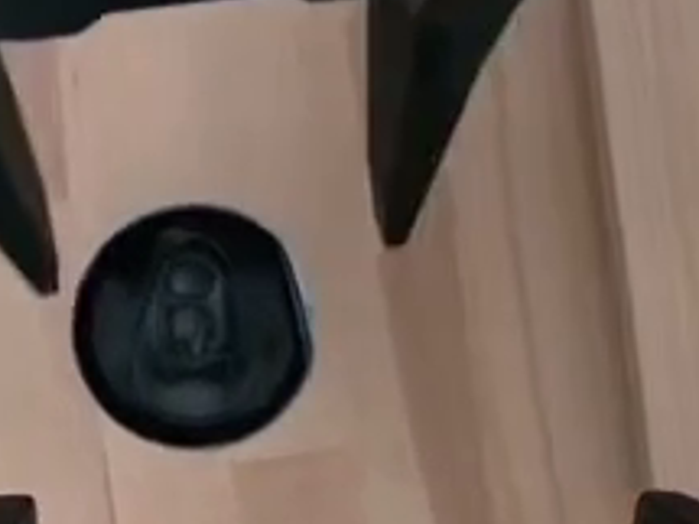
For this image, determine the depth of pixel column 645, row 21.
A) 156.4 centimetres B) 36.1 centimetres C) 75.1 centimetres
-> B) 36.1 centimetres
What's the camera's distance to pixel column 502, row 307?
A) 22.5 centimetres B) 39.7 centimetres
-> B) 39.7 centimetres
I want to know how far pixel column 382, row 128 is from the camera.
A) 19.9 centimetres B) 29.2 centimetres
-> A) 19.9 centimetres
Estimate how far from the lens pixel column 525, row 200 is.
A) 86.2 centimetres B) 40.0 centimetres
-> B) 40.0 centimetres
